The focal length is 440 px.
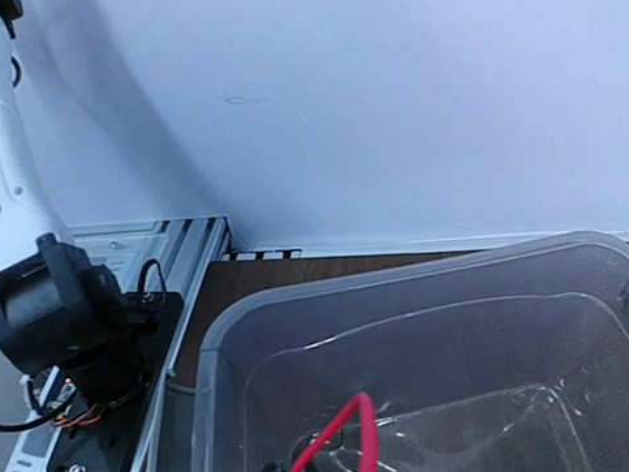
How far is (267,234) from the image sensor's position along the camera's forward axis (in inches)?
19.59

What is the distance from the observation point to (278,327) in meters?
0.222

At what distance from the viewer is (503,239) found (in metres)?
0.444

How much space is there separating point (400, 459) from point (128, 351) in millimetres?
210

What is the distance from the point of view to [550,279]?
0.743 feet

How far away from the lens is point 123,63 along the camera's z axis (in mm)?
376

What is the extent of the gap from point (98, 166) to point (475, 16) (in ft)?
1.367

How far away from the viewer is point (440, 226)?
46.4 centimetres

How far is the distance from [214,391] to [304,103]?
0.288 meters

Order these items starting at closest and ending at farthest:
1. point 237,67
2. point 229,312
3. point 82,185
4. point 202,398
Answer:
point 202,398, point 229,312, point 237,67, point 82,185

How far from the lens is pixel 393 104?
38.6 cm

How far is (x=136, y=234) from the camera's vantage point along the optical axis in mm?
492

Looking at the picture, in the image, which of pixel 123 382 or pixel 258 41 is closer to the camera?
pixel 123 382

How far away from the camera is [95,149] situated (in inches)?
17.40

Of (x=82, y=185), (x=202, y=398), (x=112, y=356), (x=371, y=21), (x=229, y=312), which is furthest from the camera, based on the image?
(x=82, y=185)

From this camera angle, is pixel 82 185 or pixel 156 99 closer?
pixel 156 99

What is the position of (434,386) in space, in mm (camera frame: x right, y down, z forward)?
(80, 98, 272)

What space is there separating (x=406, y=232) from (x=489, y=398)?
0.223 metres

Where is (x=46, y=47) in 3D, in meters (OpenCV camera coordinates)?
(-0.268, -0.194, 0.363)

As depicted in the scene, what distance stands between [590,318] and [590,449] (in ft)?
0.305

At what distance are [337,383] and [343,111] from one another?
0.811 feet

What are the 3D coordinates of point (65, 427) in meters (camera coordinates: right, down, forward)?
(-0.197, 0.153, 0.292)

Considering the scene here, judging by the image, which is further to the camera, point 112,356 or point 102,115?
point 102,115
